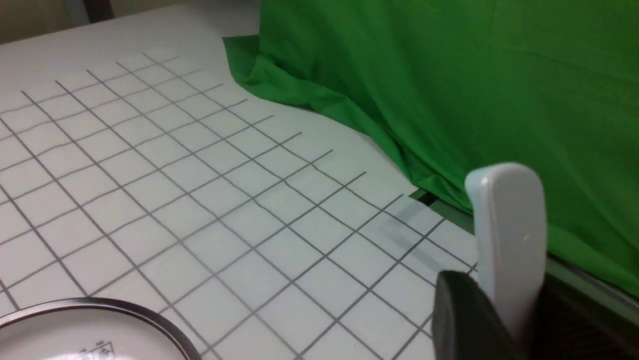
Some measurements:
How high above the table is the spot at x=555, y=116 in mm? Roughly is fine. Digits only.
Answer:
108
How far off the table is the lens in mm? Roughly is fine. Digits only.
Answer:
300
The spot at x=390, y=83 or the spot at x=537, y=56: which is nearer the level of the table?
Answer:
spot at x=390, y=83
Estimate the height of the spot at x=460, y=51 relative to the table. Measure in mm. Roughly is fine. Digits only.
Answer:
125
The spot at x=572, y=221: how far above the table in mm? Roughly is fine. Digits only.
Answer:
31
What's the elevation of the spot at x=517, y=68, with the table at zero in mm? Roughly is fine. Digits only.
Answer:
131
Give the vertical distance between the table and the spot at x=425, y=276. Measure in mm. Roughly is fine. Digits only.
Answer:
0
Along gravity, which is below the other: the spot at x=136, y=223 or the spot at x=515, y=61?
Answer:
spot at x=136, y=223
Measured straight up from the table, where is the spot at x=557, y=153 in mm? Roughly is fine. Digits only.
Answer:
80
